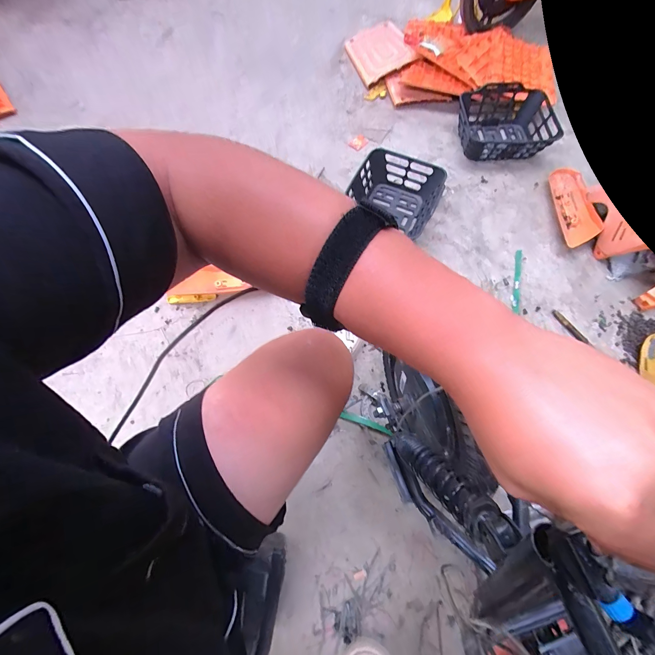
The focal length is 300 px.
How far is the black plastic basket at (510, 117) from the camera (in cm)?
116.0
